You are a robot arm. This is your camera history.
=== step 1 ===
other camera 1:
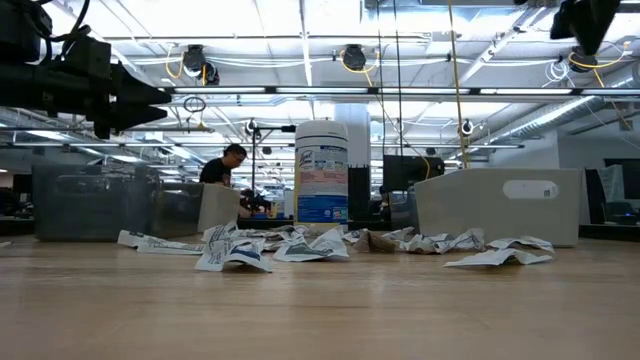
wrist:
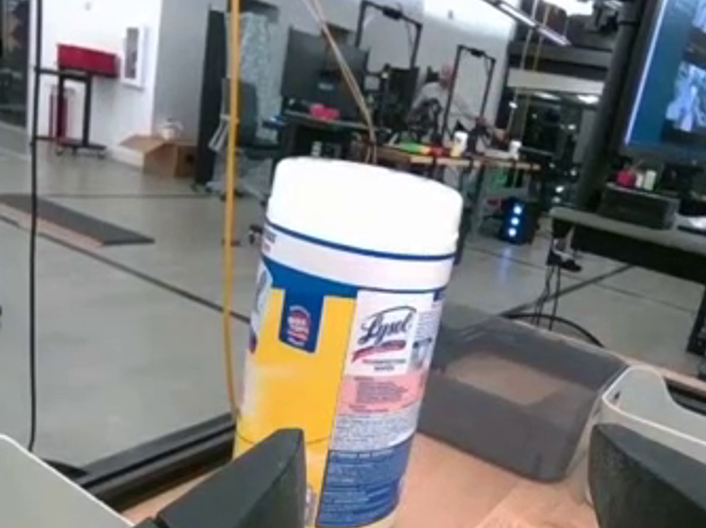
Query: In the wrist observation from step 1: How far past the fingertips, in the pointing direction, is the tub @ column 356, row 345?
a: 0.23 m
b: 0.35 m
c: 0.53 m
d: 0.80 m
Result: a: 0.23 m
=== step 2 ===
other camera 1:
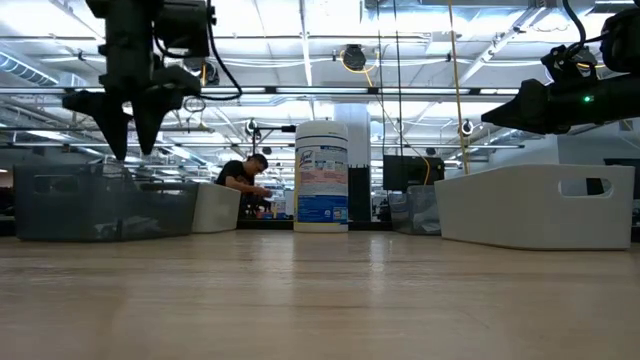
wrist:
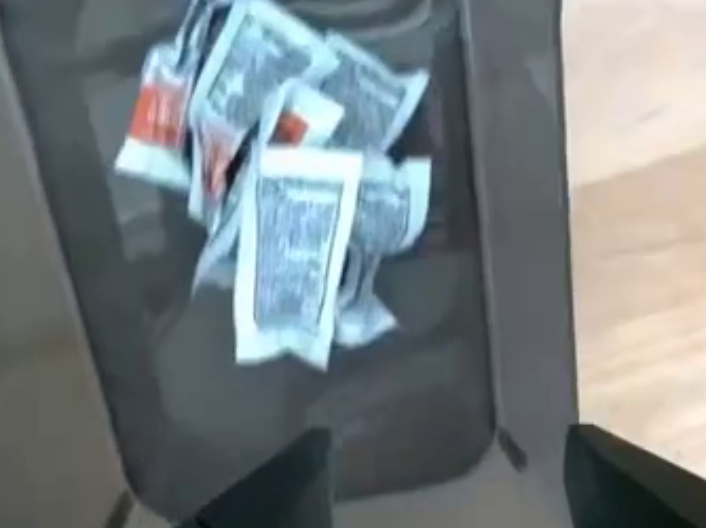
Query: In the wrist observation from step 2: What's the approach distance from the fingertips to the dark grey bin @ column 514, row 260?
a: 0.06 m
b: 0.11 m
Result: b: 0.11 m
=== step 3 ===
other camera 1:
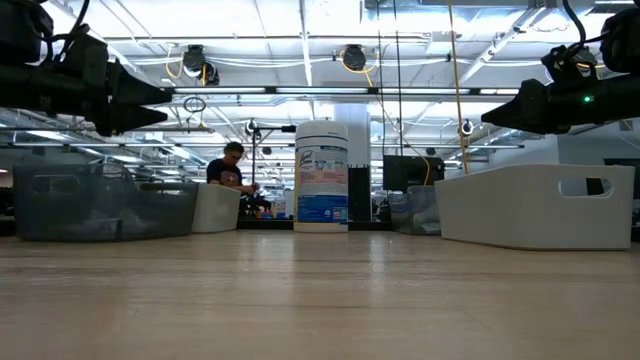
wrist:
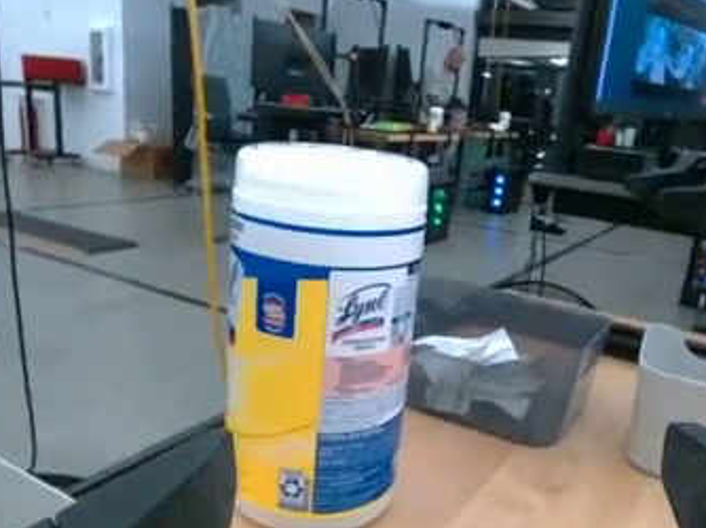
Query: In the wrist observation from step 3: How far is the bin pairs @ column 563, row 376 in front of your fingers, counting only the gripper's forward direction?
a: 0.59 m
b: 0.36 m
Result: b: 0.36 m
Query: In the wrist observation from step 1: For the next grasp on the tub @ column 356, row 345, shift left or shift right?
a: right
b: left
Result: b: left
